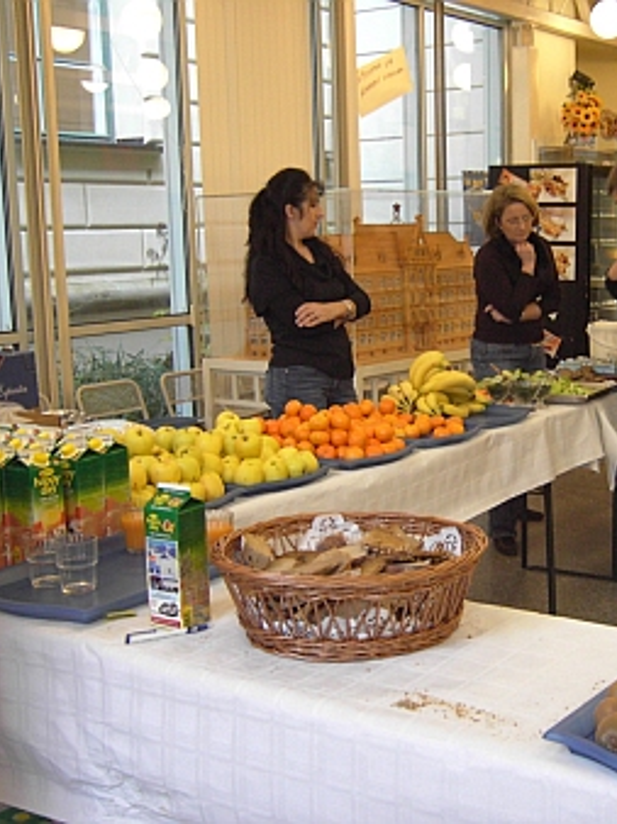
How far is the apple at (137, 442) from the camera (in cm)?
264.6
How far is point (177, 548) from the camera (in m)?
1.809
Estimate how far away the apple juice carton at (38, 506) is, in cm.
210.2
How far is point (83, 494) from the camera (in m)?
2.156
